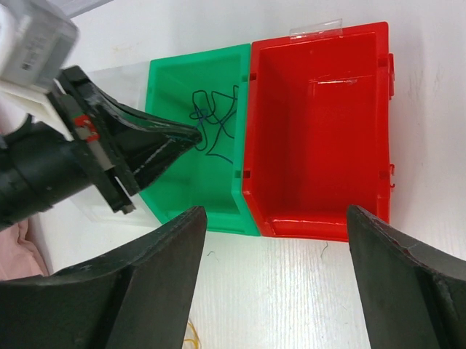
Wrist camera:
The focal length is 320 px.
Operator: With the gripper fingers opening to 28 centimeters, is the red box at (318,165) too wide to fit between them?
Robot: No.
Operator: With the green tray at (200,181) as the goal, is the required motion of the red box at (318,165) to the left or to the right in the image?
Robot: Left.
